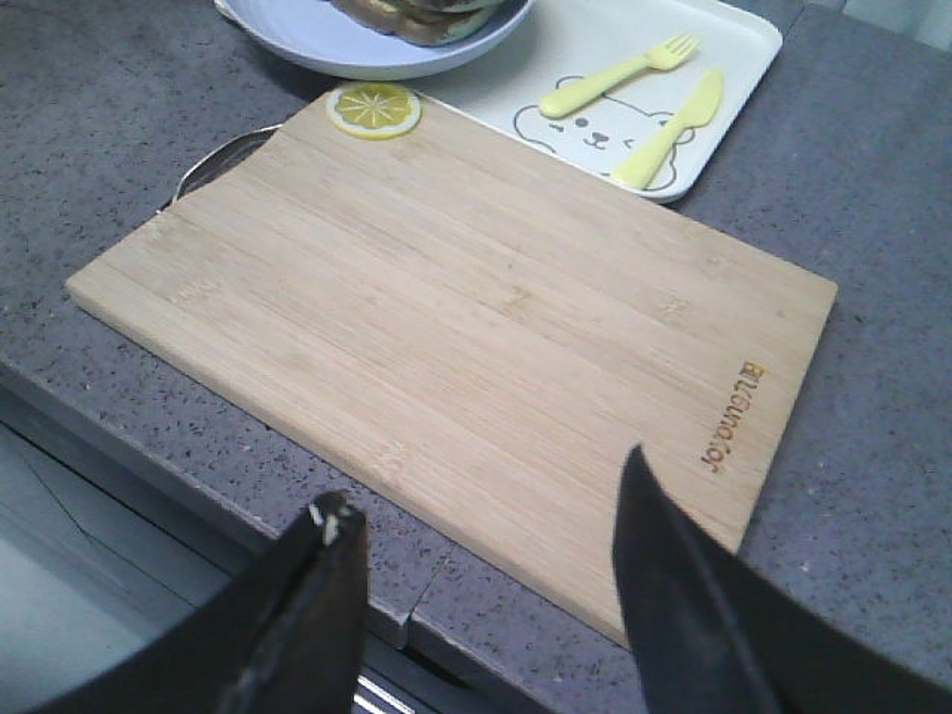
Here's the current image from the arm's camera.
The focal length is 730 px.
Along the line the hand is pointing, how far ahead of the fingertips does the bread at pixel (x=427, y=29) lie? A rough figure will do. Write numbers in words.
forty-four centimetres
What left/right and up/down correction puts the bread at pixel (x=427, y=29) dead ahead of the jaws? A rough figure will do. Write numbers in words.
four centimetres left and nine centimetres up
